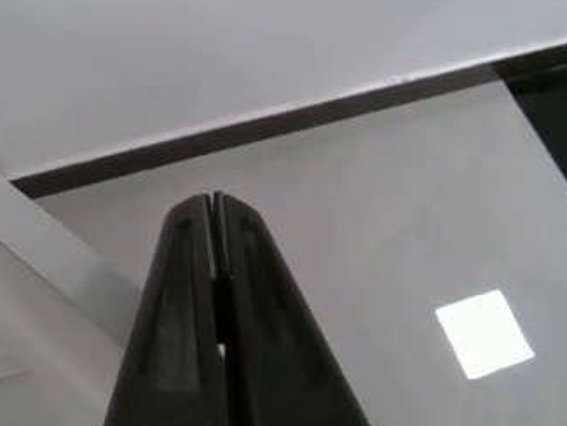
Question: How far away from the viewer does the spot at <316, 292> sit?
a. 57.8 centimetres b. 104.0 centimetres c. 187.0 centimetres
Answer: b

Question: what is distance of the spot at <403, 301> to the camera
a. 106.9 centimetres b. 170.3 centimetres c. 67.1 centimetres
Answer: a

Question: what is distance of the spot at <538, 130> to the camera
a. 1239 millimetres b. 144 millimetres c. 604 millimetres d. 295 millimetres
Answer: a

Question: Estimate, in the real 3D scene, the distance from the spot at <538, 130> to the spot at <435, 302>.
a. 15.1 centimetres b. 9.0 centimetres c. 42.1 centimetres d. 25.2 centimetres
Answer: c

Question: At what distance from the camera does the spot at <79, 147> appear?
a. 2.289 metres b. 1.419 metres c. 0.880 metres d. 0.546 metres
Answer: c

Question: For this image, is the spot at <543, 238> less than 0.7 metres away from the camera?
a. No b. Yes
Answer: a

